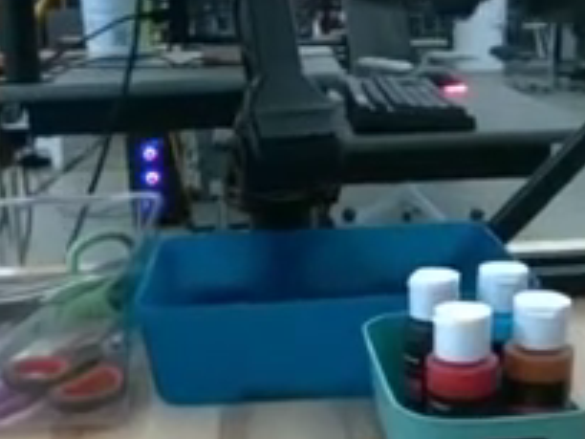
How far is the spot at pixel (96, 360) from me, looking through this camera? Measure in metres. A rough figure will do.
around 0.55 metres
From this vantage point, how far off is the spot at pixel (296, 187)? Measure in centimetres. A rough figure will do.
around 73 centimetres
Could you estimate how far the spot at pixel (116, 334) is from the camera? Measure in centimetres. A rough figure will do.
around 56 centimetres
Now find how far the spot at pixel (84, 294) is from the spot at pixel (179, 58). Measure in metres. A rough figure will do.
around 0.76 metres
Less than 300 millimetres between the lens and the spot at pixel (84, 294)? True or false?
false
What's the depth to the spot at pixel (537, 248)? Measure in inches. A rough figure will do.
around 33 inches
